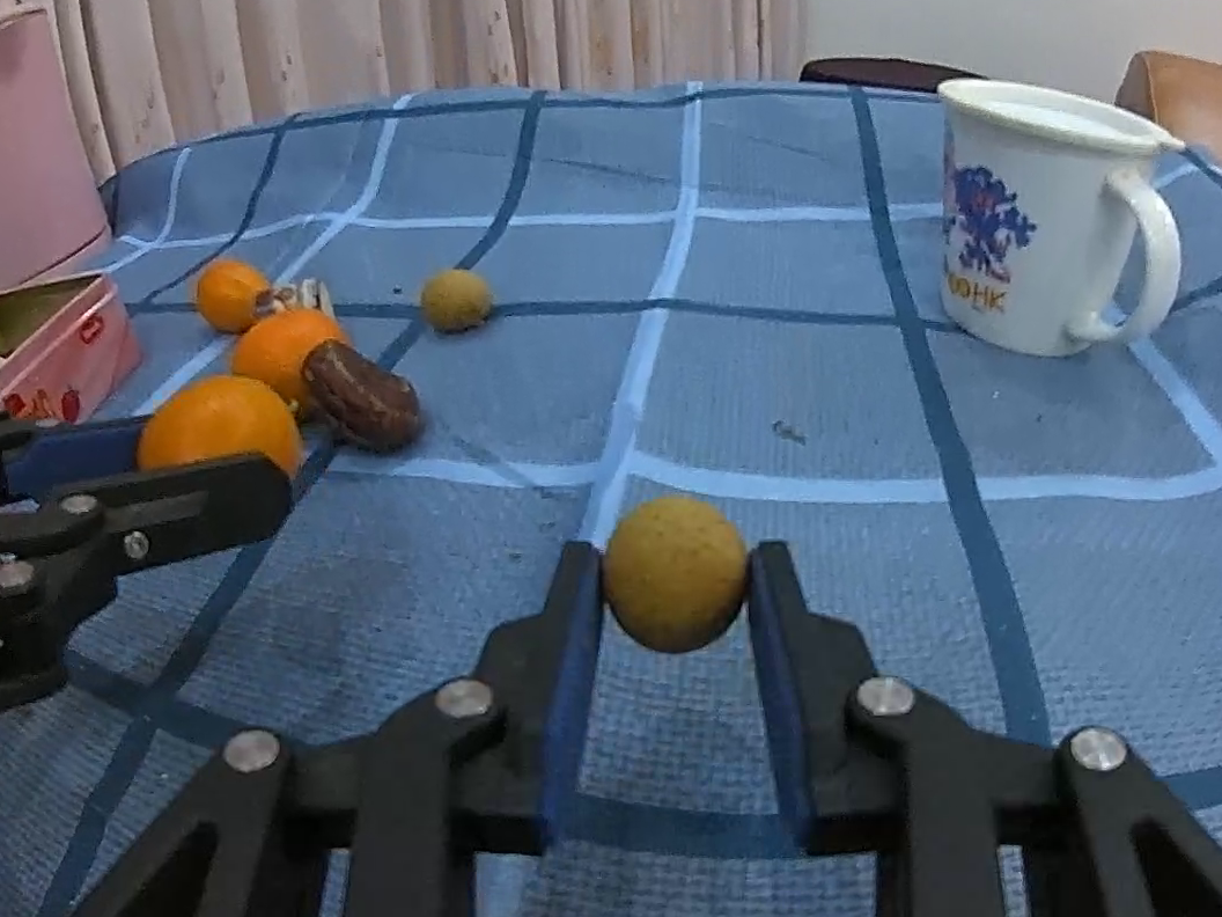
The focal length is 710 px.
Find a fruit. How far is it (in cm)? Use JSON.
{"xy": [674, 567], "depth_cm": 11.1}
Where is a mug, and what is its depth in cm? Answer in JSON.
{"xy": [1046, 176], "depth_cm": 21.8}
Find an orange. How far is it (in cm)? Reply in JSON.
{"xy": [216, 416], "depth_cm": 12.8}
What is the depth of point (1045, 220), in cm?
22.7
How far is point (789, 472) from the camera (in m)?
0.21
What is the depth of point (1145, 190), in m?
0.20
